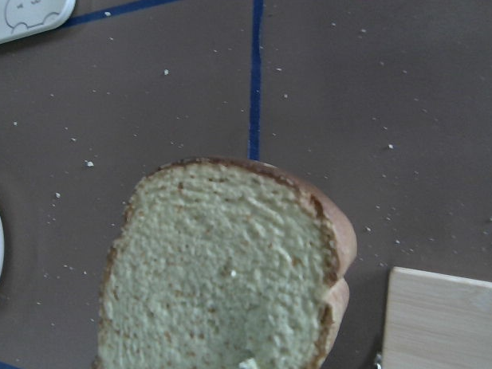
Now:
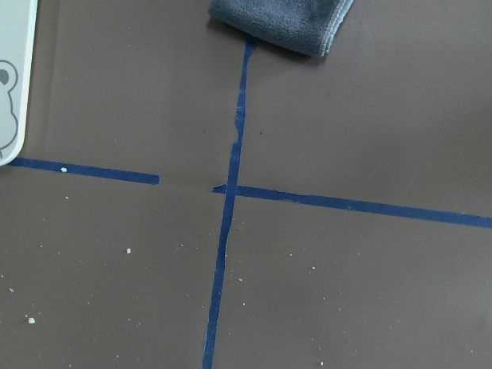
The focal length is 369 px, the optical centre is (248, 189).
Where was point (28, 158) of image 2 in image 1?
[80, 15]
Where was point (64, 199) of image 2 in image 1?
[109, 40]
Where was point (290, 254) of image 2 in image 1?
[333, 24]
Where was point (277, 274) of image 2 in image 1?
[320, 51]
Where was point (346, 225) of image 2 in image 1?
out of view
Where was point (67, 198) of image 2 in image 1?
[111, 38]
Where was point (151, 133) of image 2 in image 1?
out of view
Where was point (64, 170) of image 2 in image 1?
[108, 14]
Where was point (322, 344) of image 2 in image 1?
[385, 120]
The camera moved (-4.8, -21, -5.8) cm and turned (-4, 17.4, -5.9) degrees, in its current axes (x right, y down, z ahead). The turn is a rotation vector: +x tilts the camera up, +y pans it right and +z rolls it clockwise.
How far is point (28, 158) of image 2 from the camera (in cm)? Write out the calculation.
In image 1: (80, 15)
Lens distortion: small
Corrected for the turn = (80, 15) rotated by (4, -17.4, 5.9) degrees = (-67, -88)
Parallax in y = -88 − 158 = -246 px
Pixels from centre = -88 − 189 = -277 px
Depth = (focal length × move down − pixels from centre × move ahead) / parallax = (369 × (-21) − (-277) × (-5.8)) / (-246) = (-7749 − 1606.6) / (-246) = -9355.6 / (-246) = 38.0 cm
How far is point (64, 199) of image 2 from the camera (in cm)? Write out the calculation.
In image 1: (109, 40)
Lens distortion: small
Corrected for the turn = (109, 40) rotated by (4, -17.4, 5.9) degrees = (-26, -45)
Parallax in y = -45 − 199 = -244 px
Pixels from centre = -45 − 189 = -234 px
Depth = (focal length × move down − pixels from centre × move ahead) / parallax = (369 × (-21) − (-234) × (-5.8)) / (-244) = (-7749 − 1357.2) / (-244) = -9106.2 / (-244) = 37.3 cm
